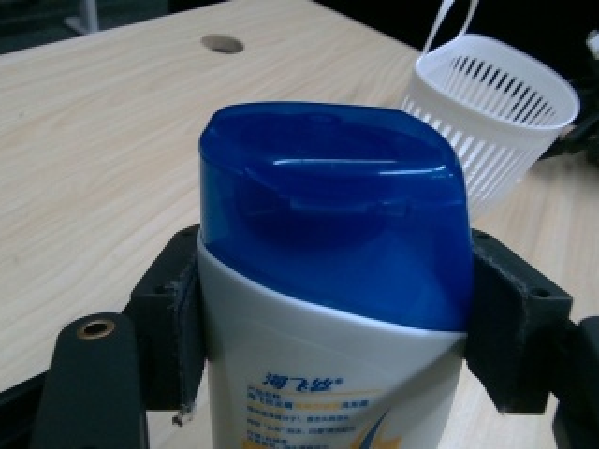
[request] I'm trying to figure out if the bottle @ x=332, y=232 or the spot at pixel x=17, y=182 is closer to the camera. Which?
[reply] the bottle @ x=332, y=232
[request] Could you estimate how far the spot at pixel x=409, y=315 is from the camera?
[reply] 7.3 centimetres
[request] Checking: how far is the spot at pixel x=470, y=178 from my camera right now?
[reply] 30.2 centimetres
[request] Kindly provide the distance between the bottle @ x=332, y=232 and the spot at pixel x=446, y=68.
[reply] 35.5 centimetres
